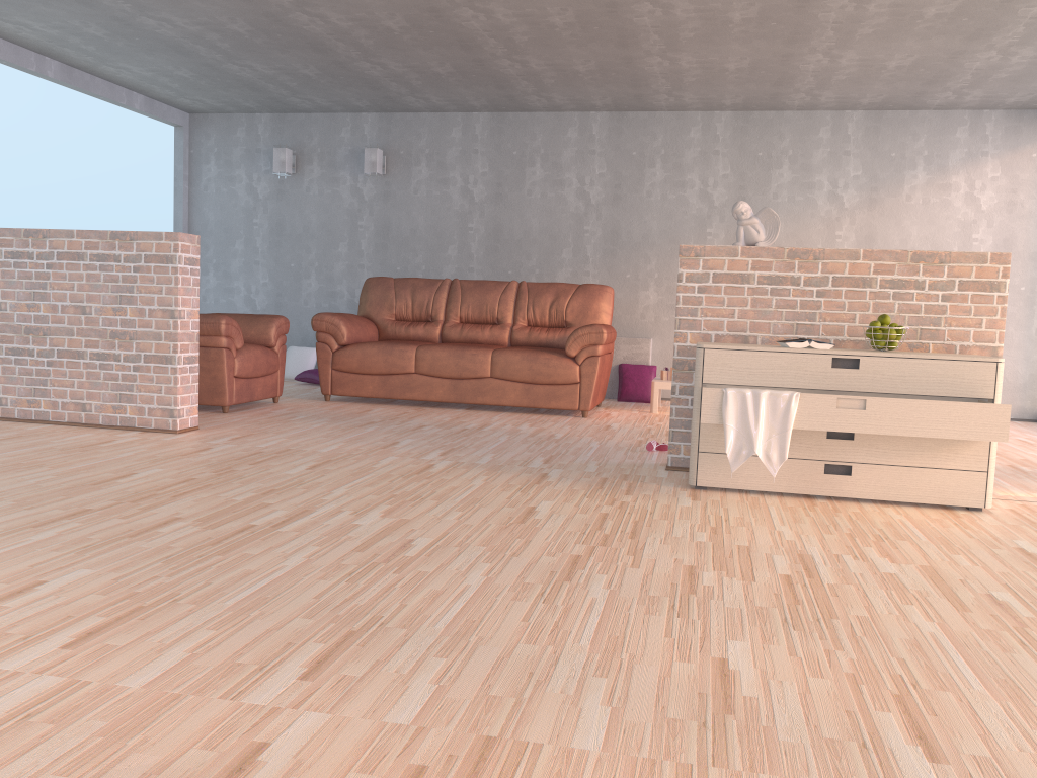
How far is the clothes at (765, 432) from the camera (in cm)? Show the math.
Edge pixels: (771, 389), (771, 477)
Real span ≈ 34.5 cm
Apparent span = 477 − 389 = 88 px
Focal length ≈ 900 px
Distance from the camera = focal length × real span ÷ apparent span = 900 × 34.5 ÷ 88 = 352.8 cm
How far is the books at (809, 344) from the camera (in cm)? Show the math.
Edge pixels: (779, 342), (833, 344)
Real span ≈ 22.9 cm
Apparent span = √((833 − 779)² + (344 − 342)²) = 54 px
Distance from the camera = focal length × real span ÷ apparent span = 900 × 22.9 ÷ 54 = 381.7 cm
